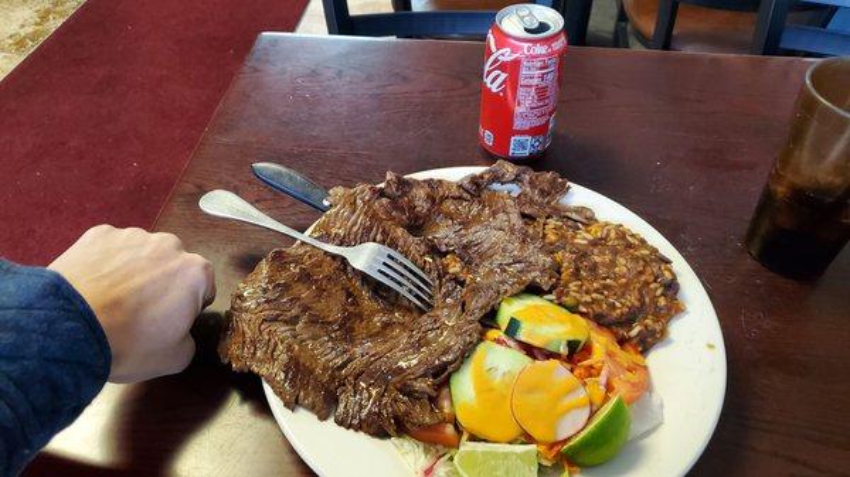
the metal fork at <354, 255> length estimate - 6.7 inches
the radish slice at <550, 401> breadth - 1.9 inches
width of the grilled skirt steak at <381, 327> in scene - 6.7 inches
